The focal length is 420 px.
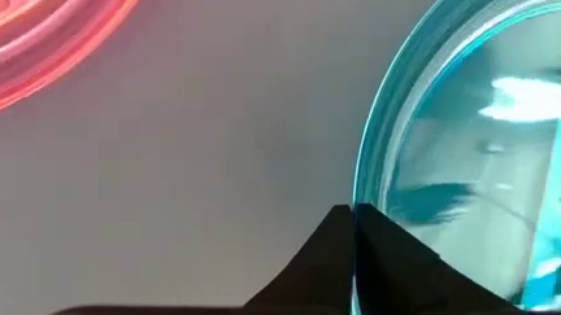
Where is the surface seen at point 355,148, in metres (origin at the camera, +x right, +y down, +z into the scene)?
(0.022, -0.003, 0.119)

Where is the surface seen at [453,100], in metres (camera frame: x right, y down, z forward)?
(0.052, -0.017, 0.121)

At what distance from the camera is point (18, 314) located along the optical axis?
0.383 feet

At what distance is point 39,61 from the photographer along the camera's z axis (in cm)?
10.5

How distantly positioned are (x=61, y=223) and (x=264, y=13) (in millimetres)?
75

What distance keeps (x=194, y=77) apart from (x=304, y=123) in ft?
0.102

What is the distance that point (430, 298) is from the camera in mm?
60

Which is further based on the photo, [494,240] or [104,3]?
[494,240]

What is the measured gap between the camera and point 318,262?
0.236 feet

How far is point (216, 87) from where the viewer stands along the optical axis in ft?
0.355

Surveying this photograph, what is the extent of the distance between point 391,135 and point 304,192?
30 mm

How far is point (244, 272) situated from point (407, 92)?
7.0 centimetres

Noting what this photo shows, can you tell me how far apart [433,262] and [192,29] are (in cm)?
7.7

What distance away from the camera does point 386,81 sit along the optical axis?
0.115m

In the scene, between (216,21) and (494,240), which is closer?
(216,21)

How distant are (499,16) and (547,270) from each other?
0.277ft

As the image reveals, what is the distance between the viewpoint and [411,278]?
2.60 inches

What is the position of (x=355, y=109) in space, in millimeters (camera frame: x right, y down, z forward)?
(21, -13, 116)

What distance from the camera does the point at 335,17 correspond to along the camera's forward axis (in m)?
0.108

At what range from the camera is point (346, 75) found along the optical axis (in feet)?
0.368

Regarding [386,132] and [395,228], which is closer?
[395,228]
